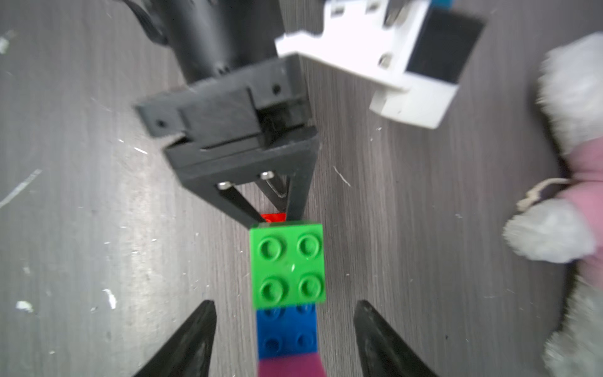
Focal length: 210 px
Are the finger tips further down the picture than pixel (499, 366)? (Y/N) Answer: N.
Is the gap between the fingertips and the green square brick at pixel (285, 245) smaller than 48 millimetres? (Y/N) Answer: Y
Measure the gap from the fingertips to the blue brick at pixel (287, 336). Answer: The fingertips are 0.017 metres from the blue brick at pixel (287, 336).
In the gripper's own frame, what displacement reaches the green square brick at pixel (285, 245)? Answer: Using the gripper's own axes, the move from the fingertips to the green square brick at pixel (285, 245) is 0.003 metres left, 0.028 metres up and 0.008 metres forward.
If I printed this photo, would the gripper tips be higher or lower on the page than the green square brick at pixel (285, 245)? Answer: The gripper tips are lower in the photo.
